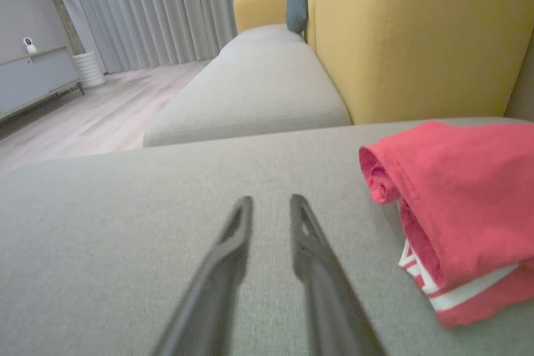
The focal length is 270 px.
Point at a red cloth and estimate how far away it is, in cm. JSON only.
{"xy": [502, 187], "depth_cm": 20.1}
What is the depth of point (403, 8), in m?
0.469
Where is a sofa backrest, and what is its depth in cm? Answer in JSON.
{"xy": [420, 28], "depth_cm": 47.8}
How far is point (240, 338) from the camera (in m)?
0.201
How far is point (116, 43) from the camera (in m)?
3.558
